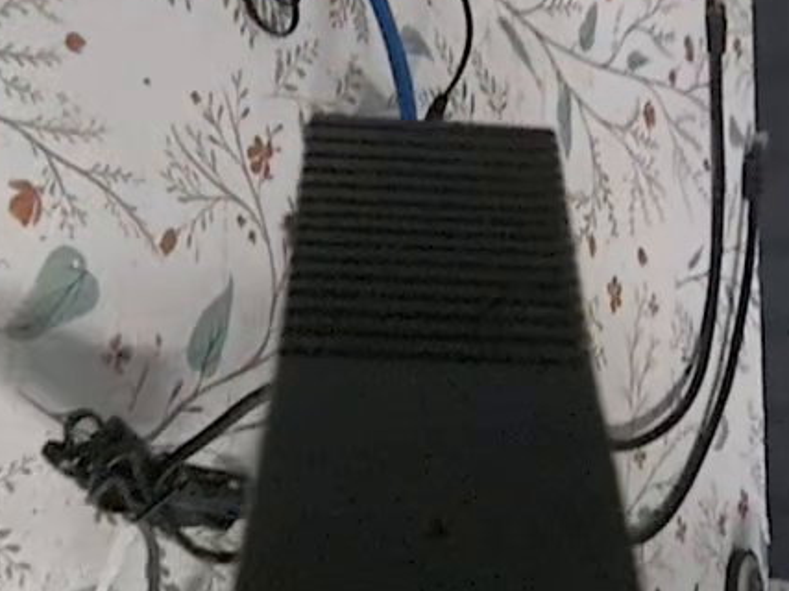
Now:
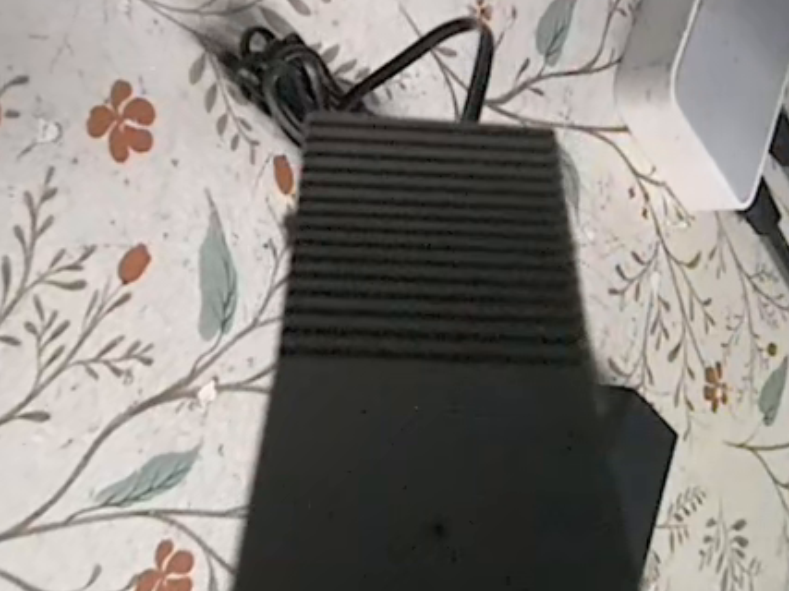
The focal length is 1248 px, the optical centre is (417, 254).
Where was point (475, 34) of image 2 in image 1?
[115, 383]
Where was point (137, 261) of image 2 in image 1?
out of view
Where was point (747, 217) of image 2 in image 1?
hidden
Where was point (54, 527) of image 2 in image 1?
out of view
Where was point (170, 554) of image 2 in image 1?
out of view
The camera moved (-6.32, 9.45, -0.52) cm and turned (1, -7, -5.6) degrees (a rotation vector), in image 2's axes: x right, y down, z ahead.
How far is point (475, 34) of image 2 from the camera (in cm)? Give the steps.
In image 1: (115, 383)
Lens distortion: small, but non-square pixels can throw off triangulation
Depth ≈ 36.5 cm
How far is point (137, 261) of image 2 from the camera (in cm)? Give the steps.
In image 1: out of view, so can't triangulate
Depth ≈ 27.7 cm
